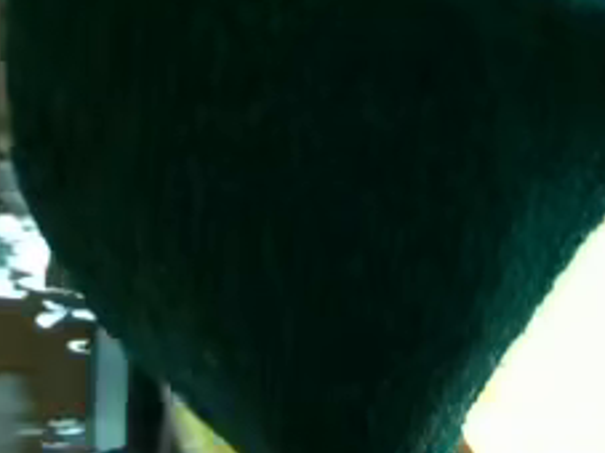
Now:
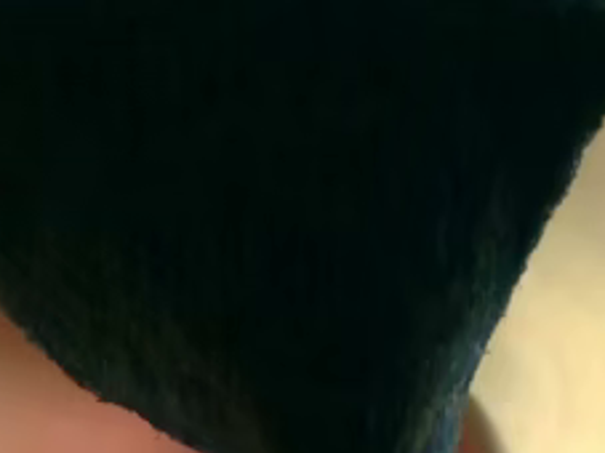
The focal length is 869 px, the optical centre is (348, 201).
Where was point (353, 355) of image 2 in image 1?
moved
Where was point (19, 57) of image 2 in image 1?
moved
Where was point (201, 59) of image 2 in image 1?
moved
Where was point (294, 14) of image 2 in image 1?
moved
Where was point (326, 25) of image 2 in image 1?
moved
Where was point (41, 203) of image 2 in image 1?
moved
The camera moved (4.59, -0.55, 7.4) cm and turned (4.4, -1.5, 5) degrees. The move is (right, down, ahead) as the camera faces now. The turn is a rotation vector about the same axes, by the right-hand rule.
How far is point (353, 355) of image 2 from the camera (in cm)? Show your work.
Match in image 1: it moved, so can't triangulate
Depth by eye ~ 7.7 cm
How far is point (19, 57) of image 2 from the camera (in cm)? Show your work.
Match in image 1: it moved, so can't triangulate
Depth by eye ~ 7.8 cm
